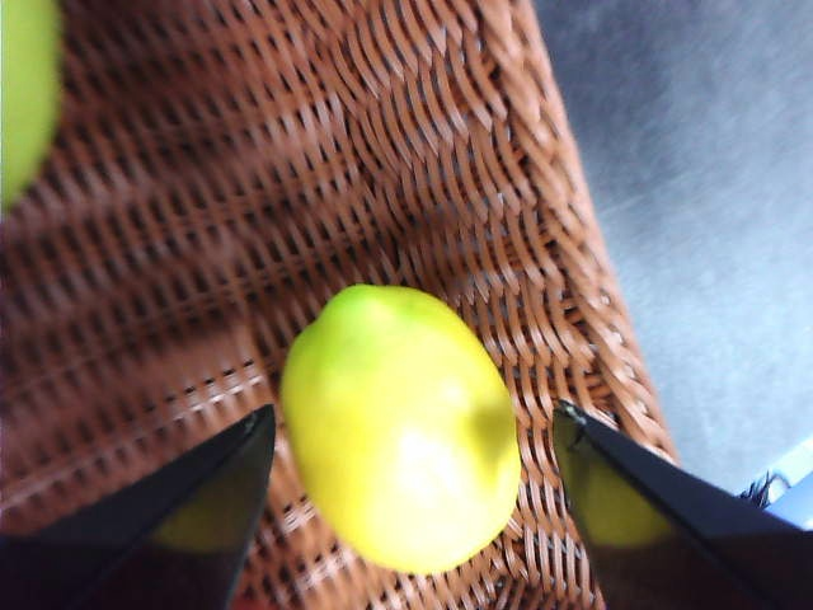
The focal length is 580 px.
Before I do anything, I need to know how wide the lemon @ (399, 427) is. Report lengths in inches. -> ~2.1 inches
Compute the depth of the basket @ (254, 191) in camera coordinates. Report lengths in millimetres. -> ~164 millimetres
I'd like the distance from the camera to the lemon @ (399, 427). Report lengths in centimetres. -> ~12.2 centimetres
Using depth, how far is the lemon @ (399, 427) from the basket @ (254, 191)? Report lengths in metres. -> ~0.083 metres
